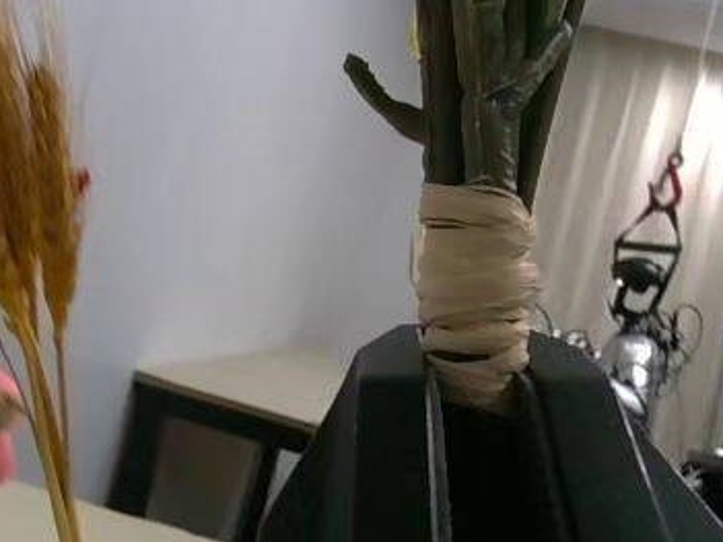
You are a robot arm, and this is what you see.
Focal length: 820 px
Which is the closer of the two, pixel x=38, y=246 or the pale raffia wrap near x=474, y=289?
pale raffia wrap near x=474, y=289
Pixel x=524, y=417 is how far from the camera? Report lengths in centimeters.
7.3
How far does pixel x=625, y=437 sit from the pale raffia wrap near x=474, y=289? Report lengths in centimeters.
2.0
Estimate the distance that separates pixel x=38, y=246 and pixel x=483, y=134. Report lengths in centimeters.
20.0
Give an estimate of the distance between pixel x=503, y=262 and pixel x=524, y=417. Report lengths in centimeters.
1.5
